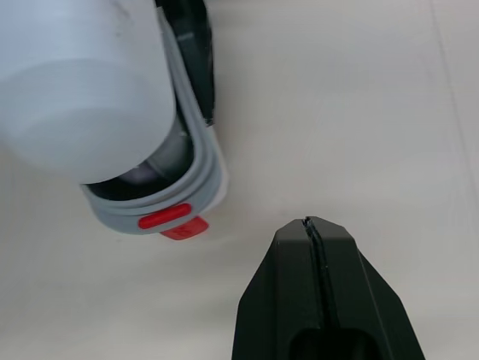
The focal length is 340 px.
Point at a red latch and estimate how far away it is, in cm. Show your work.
Position in the image: (165, 216)
Opposite edges: (138, 225), (191, 207)
Size in the image = √((191 − 138)² + (225 − 207)²) = 56 px
Real size ≈ 1.9 cm
Distance from the camera = focal length × real size / size in the image = 340 × 1.9 / 56 = 11.5 cm
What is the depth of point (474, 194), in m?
0.212
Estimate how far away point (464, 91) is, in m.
0.224
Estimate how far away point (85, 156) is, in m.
0.091
